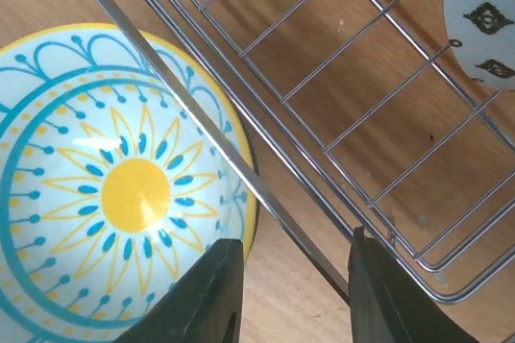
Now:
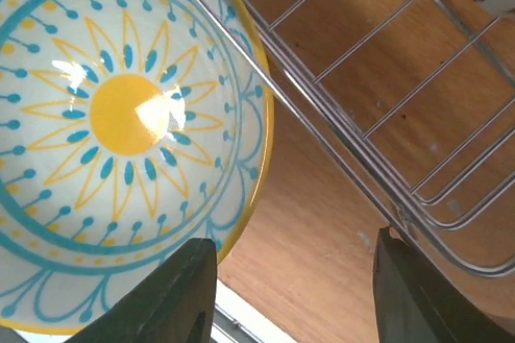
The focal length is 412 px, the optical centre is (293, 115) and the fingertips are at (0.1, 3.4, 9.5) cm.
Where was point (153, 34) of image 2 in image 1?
[167, 126]
